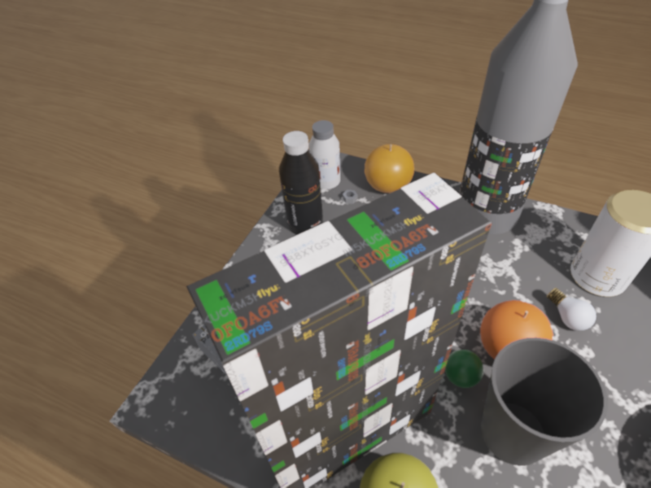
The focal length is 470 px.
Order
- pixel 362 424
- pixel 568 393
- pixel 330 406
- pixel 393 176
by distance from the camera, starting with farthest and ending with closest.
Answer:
pixel 393 176 → pixel 568 393 → pixel 362 424 → pixel 330 406

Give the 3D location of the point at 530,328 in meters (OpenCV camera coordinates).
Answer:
(0.209, 0.087, 0.475)

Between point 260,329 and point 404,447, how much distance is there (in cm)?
30.9

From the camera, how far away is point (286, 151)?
57.0cm

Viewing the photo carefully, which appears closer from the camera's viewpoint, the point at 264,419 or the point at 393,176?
the point at 264,419

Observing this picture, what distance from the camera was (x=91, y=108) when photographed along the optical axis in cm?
215.3

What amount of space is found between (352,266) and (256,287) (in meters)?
0.053

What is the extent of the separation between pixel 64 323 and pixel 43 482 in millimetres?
451

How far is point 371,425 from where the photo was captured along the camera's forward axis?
409 millimetres

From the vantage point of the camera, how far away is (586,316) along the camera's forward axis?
1.704 ft

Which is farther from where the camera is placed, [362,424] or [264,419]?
[362,424]

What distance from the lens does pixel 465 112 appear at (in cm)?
198.8

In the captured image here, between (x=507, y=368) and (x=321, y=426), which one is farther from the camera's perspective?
(x=507, y=368)

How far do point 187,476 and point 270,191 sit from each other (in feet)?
3.212

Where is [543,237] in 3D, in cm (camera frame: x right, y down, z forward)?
(29.8, -0.8, 63.8)

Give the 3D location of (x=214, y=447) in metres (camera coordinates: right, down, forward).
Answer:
(-0.114, 0.209, 0.477)

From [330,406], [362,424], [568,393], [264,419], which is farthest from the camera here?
[568,393]

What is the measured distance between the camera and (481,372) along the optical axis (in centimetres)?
48.4

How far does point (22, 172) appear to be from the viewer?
186.7 centimetres

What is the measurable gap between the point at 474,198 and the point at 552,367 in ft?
0.839

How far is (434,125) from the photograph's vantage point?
1.938 metres

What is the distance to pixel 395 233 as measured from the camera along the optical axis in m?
0.266

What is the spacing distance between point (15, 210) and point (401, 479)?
1.830m
